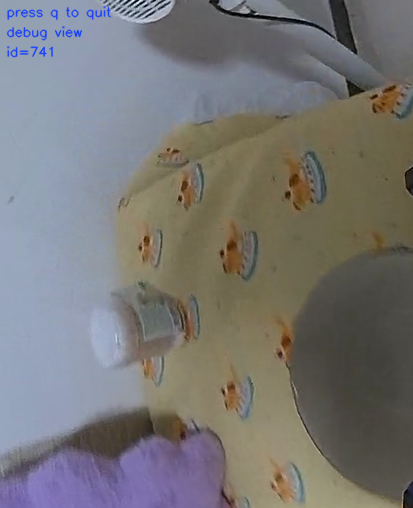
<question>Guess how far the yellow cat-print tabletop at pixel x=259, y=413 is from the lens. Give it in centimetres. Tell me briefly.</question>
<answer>34.4 centimeters from the camera.</answer>
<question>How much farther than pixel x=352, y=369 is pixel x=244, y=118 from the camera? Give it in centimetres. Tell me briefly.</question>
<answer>Something like 32.5 centimeters.</answer>
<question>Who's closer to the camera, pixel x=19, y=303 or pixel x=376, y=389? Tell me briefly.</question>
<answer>Pixel x=376, y=389.</answer>
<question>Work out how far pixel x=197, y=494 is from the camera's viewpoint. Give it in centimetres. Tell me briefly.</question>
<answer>34.1 centimeters, roughly.</answer>
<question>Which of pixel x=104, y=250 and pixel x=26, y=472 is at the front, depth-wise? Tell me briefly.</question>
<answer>Pixel x=26, y=472 sits closer.</answer>
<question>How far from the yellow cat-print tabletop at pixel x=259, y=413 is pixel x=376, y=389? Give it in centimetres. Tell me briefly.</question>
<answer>I'd say 14.2 centimeters.</answer>
